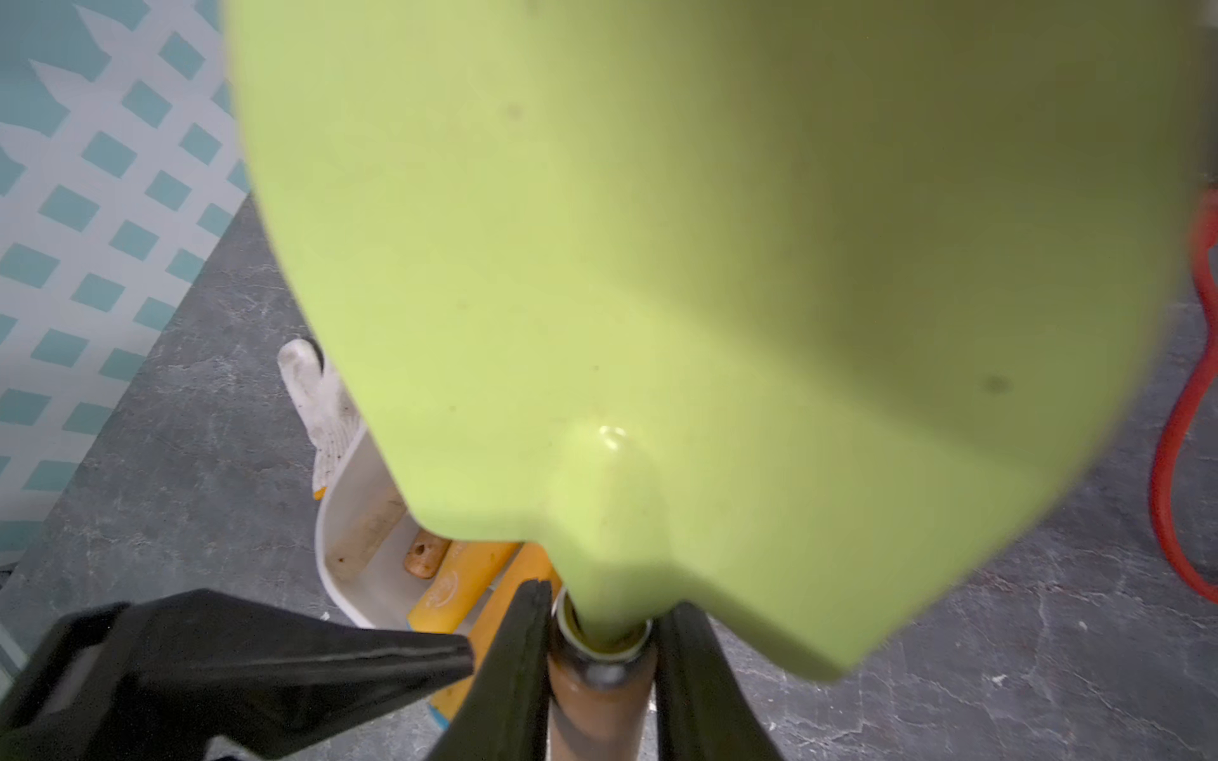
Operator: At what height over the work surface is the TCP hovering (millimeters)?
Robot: About 189 mm.
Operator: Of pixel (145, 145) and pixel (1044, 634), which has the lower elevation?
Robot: Pixel (1044, 634).
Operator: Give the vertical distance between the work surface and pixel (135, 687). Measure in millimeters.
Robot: About 201 mm.
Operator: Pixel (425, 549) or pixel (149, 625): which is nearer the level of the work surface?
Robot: Pixel (425, 549).
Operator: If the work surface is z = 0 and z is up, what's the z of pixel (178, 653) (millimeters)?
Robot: About 194 mm.
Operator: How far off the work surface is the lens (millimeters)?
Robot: About 292 mm.
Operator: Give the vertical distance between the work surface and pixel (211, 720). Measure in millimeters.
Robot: About 174 mm.
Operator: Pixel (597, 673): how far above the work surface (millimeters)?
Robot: About 212 mm.
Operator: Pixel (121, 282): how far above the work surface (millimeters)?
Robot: About 26 mm.
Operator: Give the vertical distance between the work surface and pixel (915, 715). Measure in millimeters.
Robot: About 0 mm.
